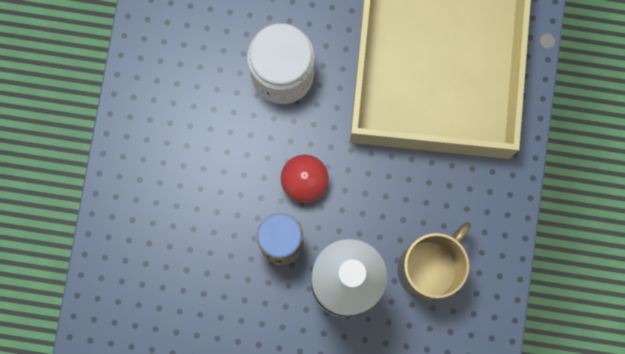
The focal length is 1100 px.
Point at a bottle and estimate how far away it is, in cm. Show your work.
Pixel: (348, 278)
Edge pixels: (348, 239), (348, 316)
Size in the image = 316 - 239 = 77 px
Physical size: about 8.9 cm
Distance = focal length * physical size / size in the image = 1100 * 8.9 / 77 = 127.1 cm
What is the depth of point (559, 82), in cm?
250.2
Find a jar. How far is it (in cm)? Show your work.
Pixel: (280, 238)
Edge pixels: (256, 238), (303, 238)
Size in the image = 303 - 256 = 47 px
Physical size: about 5.9 cm
Distance = focal length * physical size / size in the image = 1100 * 5.9 / 47 = 138.1 cm
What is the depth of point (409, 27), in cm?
156.5
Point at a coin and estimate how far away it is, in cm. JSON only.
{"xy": [547, 40], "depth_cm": 156.5}
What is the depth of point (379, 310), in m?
1.513
